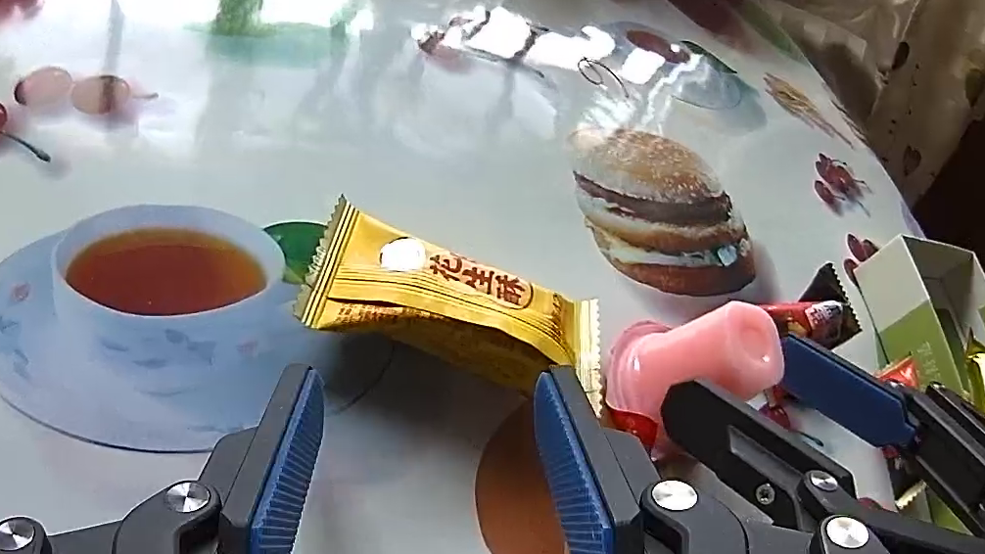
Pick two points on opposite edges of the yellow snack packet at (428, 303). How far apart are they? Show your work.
Actual size ≈ 8.0 cm
Opposite edges: (314, 257), (600, 374)
Size in pixels = √((600 − 314)² + (374 − 257)²) = 309 px
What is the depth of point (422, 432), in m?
0.142
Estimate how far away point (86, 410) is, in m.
0.116
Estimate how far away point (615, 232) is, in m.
0.207
